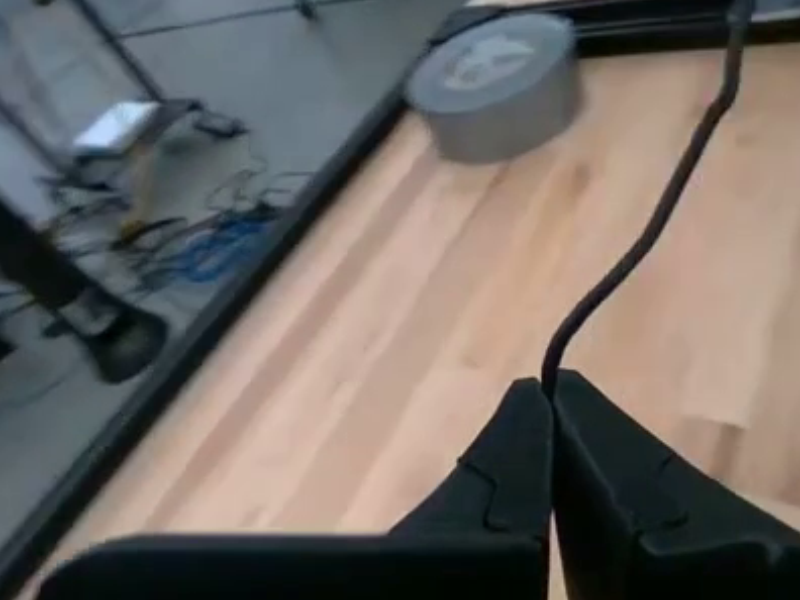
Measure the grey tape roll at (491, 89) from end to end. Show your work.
Physical size ≈ 12.3 cm
Edges: (428, 125), (575, 51)
Size in the image = √((575 - 428)² + (125 - 51)²) = 165 px
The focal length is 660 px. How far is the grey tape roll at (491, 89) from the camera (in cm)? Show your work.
Depth = focal length × physical size / size in the image = 660 × 12.3 / 165 = 49.2 cm
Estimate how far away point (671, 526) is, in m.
0.060
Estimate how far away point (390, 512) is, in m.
0.334
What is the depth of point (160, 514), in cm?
38.6
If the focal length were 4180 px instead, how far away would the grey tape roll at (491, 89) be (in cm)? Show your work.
Depth = focal length × physical size / size in the image = 4180 × 12.3 / 165 = 311.6 cm
